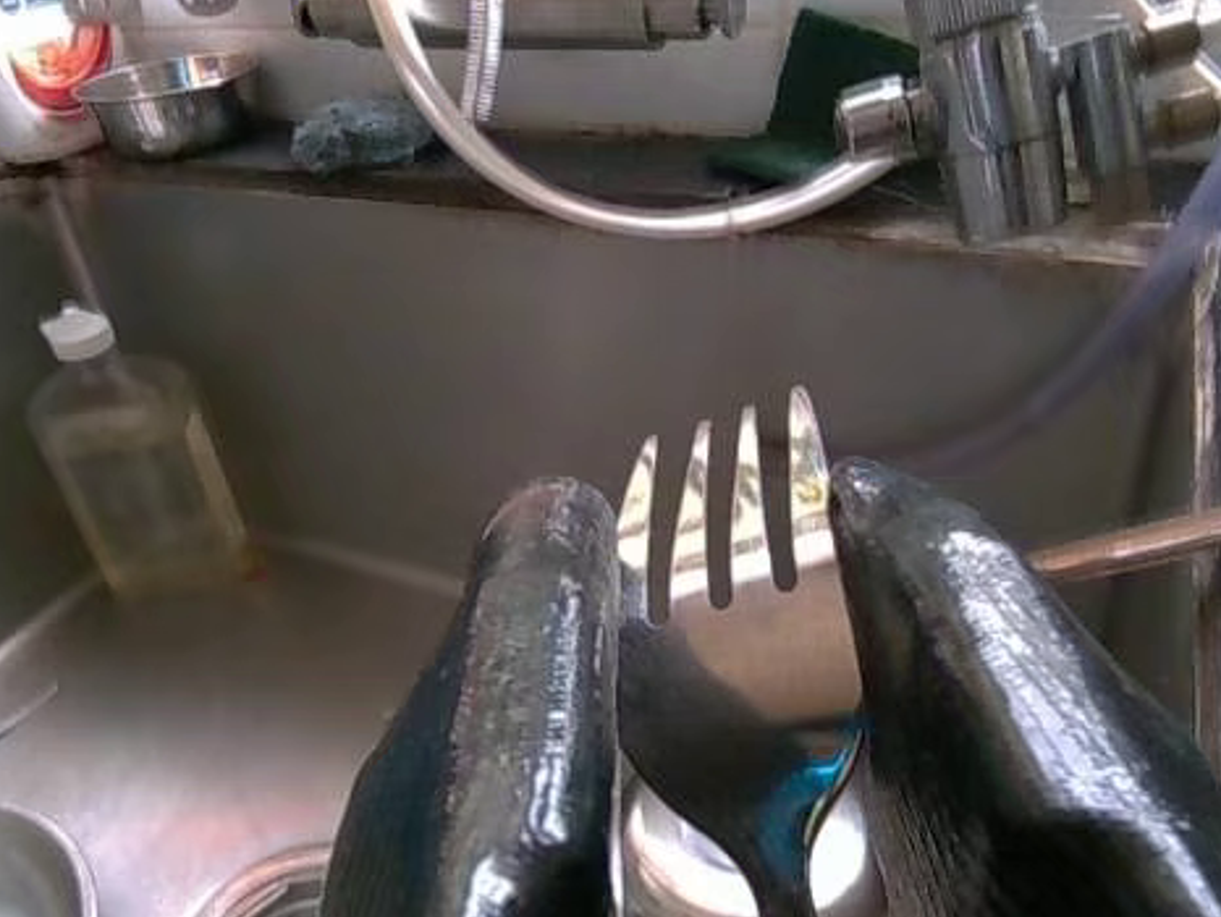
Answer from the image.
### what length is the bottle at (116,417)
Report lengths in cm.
17.0 centimetres

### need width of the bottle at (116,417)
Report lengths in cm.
8.2 centimetres

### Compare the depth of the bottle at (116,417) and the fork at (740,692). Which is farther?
the bottle

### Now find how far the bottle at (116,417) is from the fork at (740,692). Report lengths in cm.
51.6 centimetres

